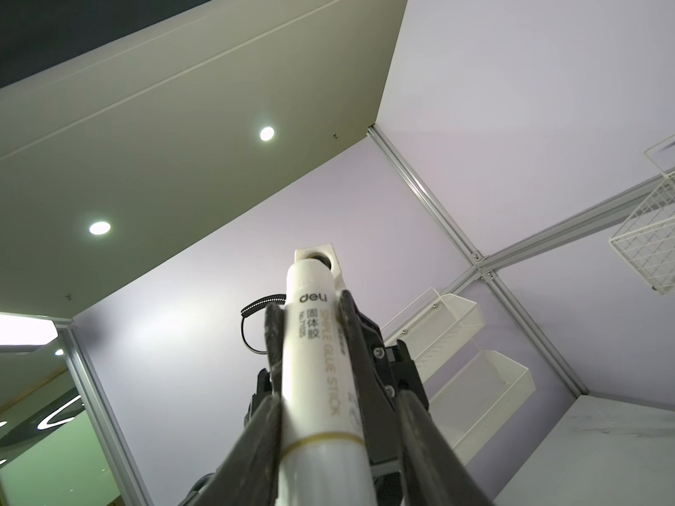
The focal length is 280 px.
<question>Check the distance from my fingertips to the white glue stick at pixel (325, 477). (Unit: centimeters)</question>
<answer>3.1 cm.</answer>
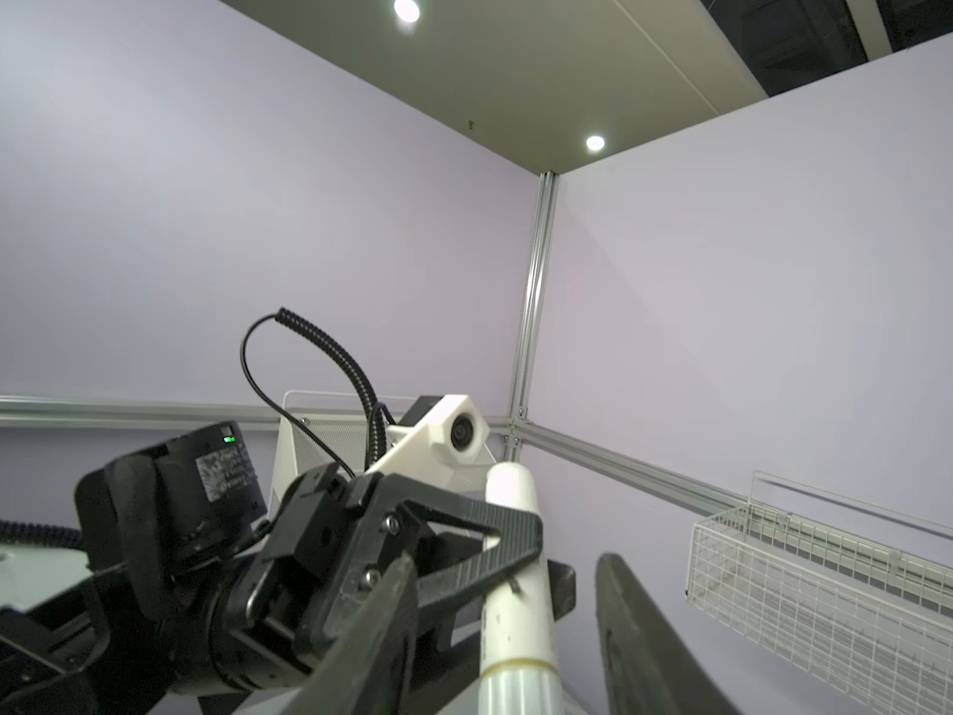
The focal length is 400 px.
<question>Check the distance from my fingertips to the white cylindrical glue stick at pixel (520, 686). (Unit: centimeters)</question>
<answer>4.3 cm.</answer>
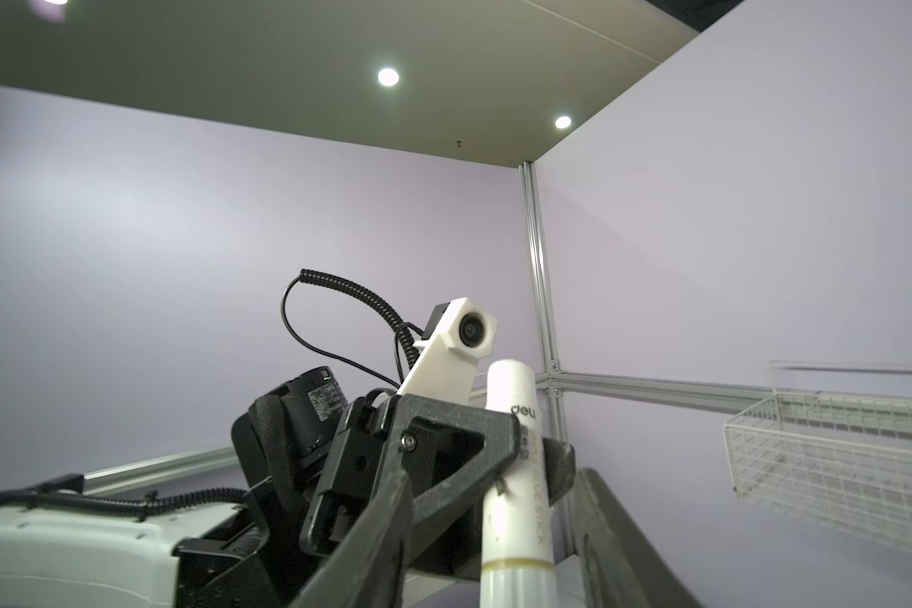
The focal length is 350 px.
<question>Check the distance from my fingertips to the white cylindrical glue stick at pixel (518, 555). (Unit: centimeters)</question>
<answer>3.3 cm.</answer>
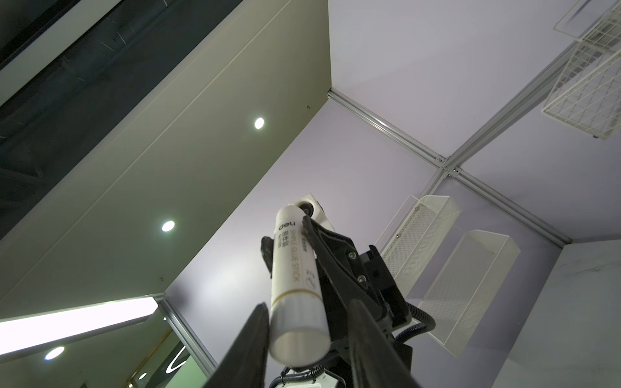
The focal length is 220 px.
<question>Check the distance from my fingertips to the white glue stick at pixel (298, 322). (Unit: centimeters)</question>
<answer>1.3 cm.</answer>
